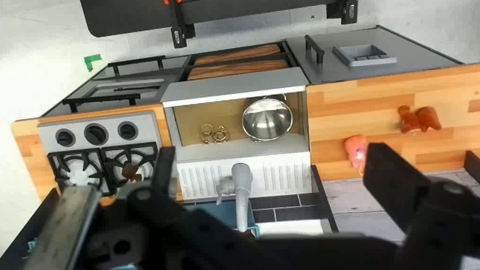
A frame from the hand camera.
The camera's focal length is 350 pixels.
Judging by eye, the shiny silver pot is 0.865 m from the camera.
The span of the shiny silver pot from edge to edge is 0.125 m.
The z-distance from the camera to the orange-brown bear at <420, 120> is 0.725 m.
